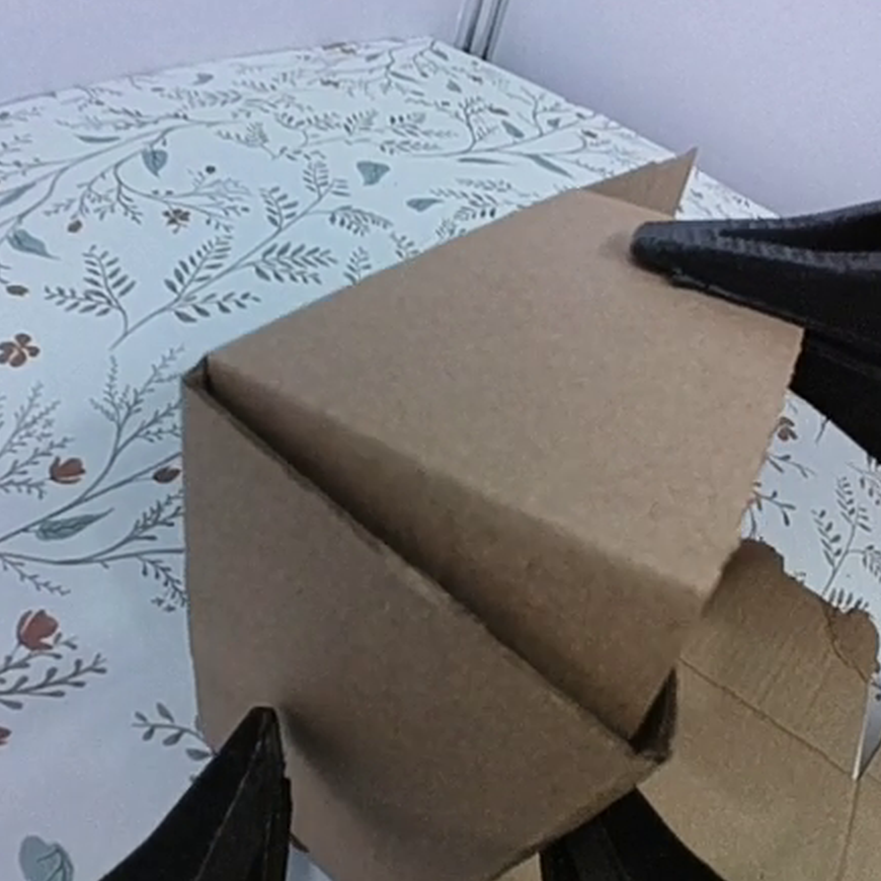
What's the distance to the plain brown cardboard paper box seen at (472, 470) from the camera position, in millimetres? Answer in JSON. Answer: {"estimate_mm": 62}
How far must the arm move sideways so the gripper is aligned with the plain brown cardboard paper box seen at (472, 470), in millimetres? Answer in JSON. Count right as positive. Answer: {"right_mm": 5}
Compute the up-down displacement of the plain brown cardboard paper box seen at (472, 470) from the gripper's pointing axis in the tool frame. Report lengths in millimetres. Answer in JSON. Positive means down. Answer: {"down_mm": -54}
